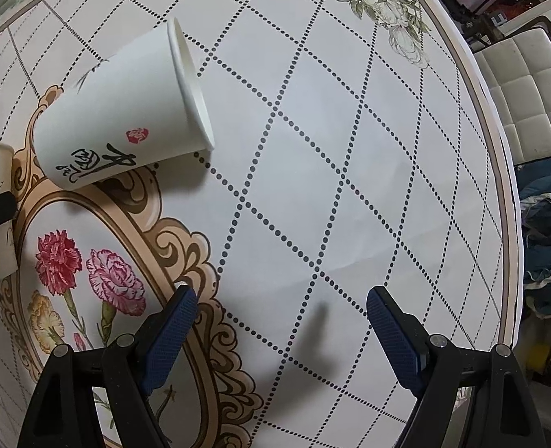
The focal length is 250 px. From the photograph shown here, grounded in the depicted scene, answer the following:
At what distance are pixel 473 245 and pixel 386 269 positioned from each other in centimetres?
11.7

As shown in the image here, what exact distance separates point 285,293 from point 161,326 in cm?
9.1

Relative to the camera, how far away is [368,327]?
16.7 centimetres

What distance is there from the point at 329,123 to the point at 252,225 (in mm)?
88

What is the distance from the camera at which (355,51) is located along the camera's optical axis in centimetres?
16.7

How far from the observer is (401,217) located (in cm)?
17.3

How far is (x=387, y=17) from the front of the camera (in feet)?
0.581

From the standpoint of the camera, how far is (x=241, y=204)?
0.150m

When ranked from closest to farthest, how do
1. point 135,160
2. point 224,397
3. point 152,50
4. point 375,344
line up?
point 152,50 → point 135,160 → point 224,397 → point 375,344

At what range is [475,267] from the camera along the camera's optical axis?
7.62 inches

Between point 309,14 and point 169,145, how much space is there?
6.93 inches

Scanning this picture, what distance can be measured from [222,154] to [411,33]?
245 millimetres

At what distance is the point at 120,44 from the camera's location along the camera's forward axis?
0.426ft

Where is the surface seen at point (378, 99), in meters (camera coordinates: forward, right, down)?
(0.170, 0.082, -0.100)

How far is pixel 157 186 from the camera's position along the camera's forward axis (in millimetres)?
140

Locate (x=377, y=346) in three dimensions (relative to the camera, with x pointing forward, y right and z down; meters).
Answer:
(0.169, 0.080, 0.097)

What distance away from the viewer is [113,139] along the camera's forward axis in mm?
87

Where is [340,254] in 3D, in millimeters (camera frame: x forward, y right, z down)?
(162, 43, 20)

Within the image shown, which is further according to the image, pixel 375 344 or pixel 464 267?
pixel 464 267

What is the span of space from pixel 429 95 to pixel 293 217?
18.2cm

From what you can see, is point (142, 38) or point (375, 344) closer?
point (142, 38)

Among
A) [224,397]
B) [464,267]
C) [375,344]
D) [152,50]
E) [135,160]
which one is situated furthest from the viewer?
[464,267]

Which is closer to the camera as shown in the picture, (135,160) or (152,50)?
(152,50)
